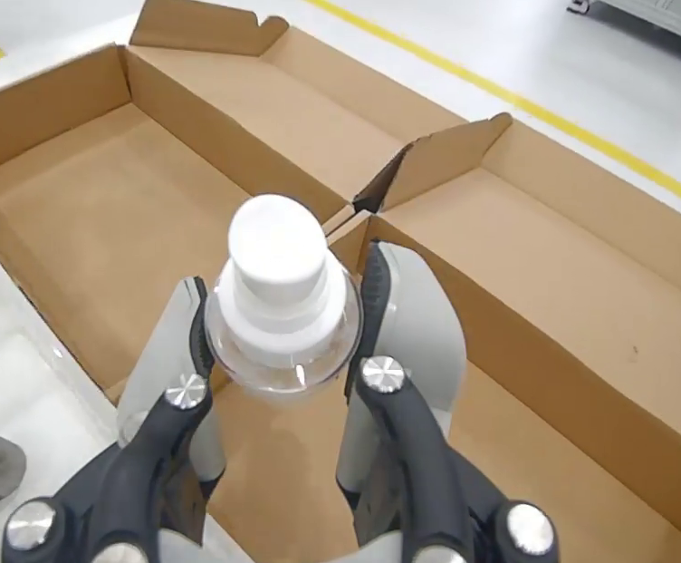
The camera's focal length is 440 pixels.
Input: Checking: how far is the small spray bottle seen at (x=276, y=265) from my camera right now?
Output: 8.1 centimetres or so.
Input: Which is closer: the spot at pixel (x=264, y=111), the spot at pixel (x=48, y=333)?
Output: The spot at pixel (x=48, y=333) is nearer the lens.
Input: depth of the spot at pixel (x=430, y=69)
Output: Maybe 176.5 centimetres.
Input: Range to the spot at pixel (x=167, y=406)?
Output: It's about 8.2 centimetres away.
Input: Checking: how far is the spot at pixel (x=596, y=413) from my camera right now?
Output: Estimated at 28.7 centimetres.
